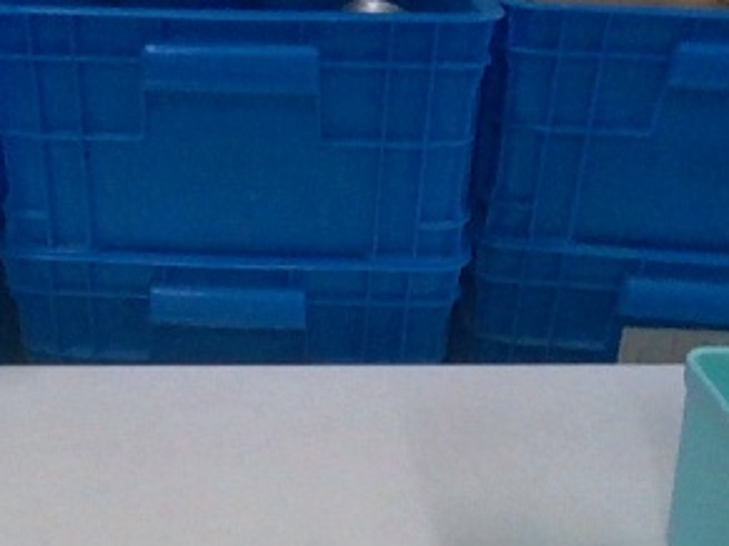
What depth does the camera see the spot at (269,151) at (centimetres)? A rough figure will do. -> 63 centimetres
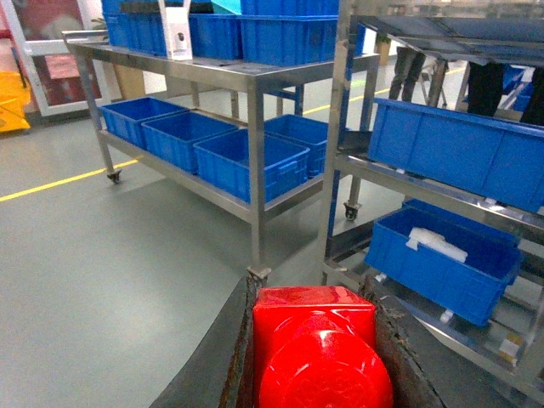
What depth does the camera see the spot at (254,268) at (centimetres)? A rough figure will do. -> 148 centimetres
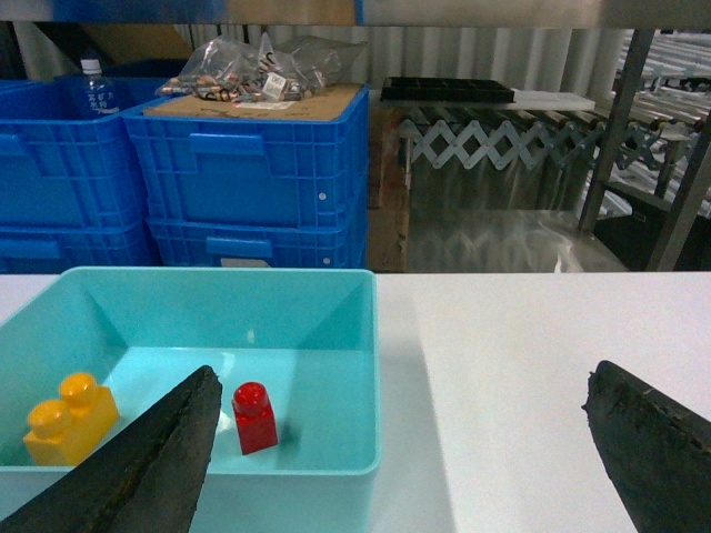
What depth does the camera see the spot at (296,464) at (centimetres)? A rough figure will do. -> 37 centimetres
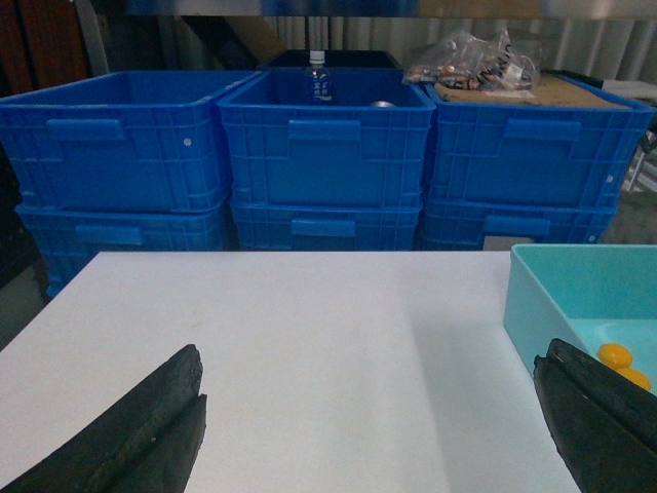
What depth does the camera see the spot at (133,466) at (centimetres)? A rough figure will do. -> 8 centimetres
